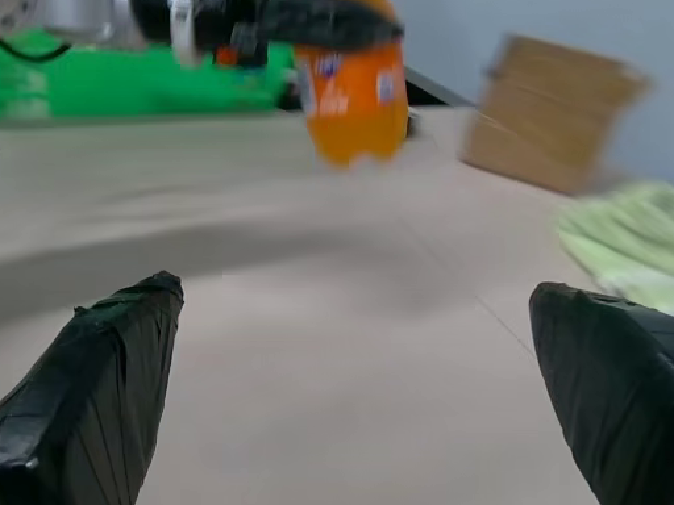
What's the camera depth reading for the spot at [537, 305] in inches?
4.1

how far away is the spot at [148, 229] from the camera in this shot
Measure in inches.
15.8

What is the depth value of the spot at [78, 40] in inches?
10.7

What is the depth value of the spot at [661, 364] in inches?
2.6

